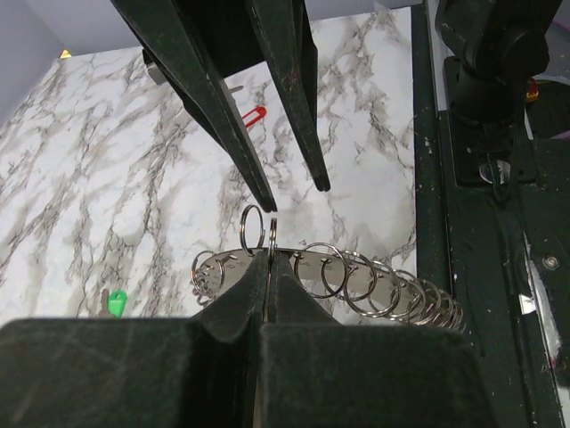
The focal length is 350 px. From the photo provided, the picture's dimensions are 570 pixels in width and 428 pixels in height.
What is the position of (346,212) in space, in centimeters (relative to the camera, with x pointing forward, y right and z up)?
(36.1, 6.1, 0.6)

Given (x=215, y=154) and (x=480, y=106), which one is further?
(x=215, y=154)

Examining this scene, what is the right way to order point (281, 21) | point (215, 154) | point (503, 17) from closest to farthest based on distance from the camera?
point (281, 21), point (503, 17), point (215, 154)

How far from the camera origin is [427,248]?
32.4 centimetres

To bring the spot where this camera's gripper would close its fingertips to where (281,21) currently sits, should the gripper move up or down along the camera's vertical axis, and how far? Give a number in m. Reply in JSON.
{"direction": "up", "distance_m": 0.082}

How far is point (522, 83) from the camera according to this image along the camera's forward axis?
12.17 inches

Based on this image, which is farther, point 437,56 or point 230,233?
point 437,56

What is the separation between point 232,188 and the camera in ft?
1.365

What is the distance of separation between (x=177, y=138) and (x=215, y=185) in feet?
0.387

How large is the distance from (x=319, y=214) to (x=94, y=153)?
1.207 feet

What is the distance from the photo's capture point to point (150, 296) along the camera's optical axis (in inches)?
14.27

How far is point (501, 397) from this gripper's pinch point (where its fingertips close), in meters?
0.220

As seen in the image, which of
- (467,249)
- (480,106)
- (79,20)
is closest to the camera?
(467,249)

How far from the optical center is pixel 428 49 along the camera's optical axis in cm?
47.1

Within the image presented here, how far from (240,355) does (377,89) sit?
1.502 ft

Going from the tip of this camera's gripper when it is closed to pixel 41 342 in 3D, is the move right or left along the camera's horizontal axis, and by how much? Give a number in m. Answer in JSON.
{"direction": "left", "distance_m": 0.017}

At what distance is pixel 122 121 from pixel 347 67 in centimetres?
35.5

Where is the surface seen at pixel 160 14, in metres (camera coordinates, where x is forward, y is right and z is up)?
(0.109, -0.040, 0.064)

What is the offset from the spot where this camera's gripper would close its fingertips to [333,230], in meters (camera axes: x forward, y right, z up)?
(0.205, 0.053, 0.006)

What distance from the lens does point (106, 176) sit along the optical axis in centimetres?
48.3

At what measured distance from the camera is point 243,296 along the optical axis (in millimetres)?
96

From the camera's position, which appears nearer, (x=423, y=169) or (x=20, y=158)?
(x=423, y=169)

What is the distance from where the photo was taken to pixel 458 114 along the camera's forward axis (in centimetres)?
38.0

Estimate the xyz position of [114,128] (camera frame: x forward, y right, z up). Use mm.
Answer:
(542, -271, 140)

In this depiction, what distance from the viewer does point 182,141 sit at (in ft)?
1.593

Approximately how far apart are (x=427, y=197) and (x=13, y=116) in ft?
2.410

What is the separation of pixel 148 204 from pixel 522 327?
40.7 centimetres
